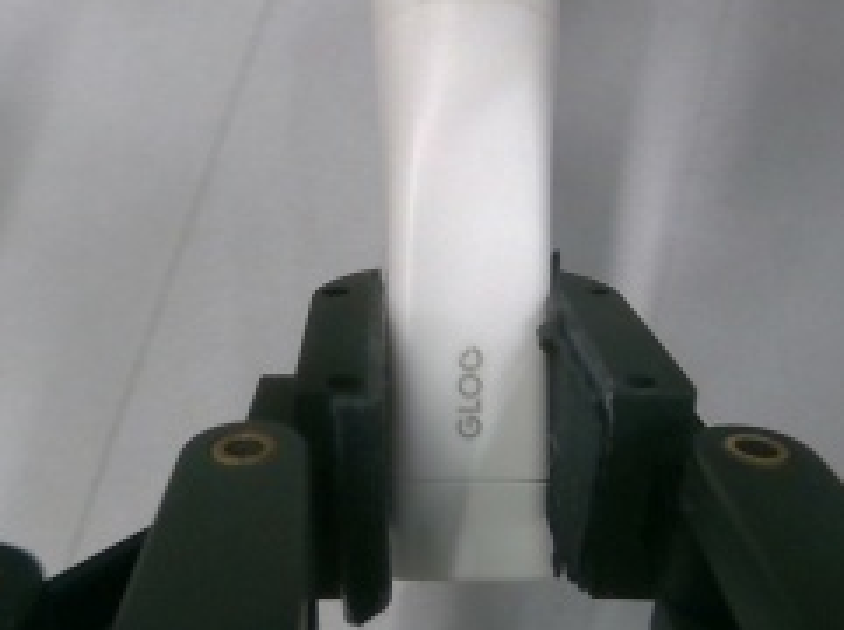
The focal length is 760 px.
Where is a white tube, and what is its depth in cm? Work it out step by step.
Pixel: (464, 40)
Edge pixels: (386, 285), (548, 285)
Apparent size = 548 - 386 = 162 px
Physical size ≈ 1.8 cm
Depth = focal length × physical size / apparent size = 760 × 1.8 / 162 = 8.4 cm
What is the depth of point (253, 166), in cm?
15.2
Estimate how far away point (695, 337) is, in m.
0.13
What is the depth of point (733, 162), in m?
0.14
